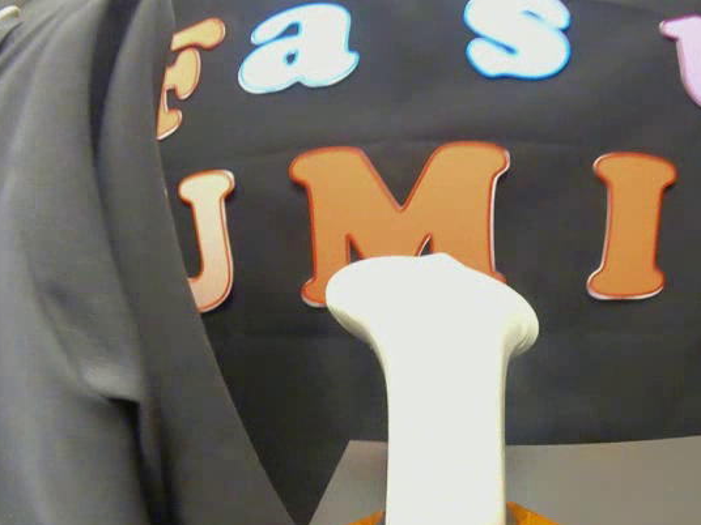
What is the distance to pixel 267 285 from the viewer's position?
0.883m

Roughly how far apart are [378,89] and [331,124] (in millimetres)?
117

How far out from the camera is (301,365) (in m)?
0.904

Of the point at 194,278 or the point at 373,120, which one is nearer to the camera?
the point at 373,120

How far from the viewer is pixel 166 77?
33.20 inches

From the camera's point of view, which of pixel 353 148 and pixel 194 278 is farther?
pixel 194 278

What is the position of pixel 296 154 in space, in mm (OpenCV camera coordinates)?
(-113, -243, 816)

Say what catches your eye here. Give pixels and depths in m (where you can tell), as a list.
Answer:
- white garment steamer (440, 469): 0.106 m
- grey shirt (15, 376)

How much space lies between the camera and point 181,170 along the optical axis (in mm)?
871

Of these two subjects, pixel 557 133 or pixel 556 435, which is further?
pixel 556 435

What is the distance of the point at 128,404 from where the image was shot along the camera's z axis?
14.6cm

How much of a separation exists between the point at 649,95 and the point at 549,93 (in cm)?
21.1

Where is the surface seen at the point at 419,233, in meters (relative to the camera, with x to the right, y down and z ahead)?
(0.126, -0.065, 0.800)

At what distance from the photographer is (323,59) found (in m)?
0.771

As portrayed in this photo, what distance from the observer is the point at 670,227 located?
0.682 metres

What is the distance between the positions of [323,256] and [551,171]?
1.546ft

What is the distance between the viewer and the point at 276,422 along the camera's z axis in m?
0.950

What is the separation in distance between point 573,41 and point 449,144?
1.204 ft
